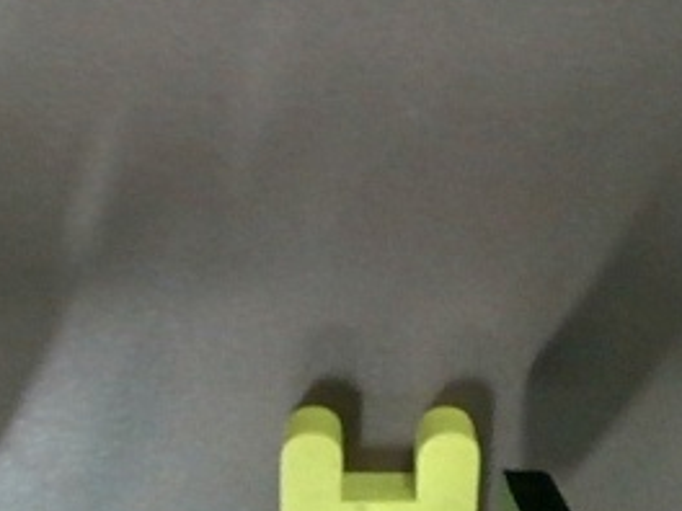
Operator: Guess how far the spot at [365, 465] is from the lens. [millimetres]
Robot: 161 mm
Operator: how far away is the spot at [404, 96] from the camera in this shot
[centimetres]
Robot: 14.0 cm
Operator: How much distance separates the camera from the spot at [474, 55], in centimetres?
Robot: 13.8 cm
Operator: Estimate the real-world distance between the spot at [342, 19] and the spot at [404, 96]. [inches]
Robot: 0.6 in
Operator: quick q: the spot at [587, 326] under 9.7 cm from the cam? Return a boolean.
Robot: false
